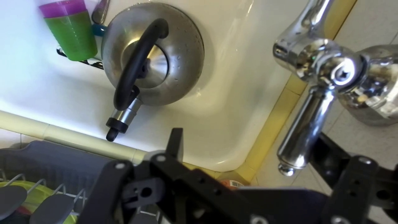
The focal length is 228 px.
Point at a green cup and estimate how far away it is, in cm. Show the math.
Location: (75, 40)
Endpoints: (67, 16), (77, 60)
Apparent span = sqrt((77 - 67)**2 + (60 - 16)**2) = 45 px
Physical span ~ 8.3 cm
Depth = focal length * physical span / apparent span = 228 * 8.3 / 45 = 42.1 cm
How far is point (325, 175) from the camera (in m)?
0.13
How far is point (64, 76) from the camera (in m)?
0.49
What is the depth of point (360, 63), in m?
0.18
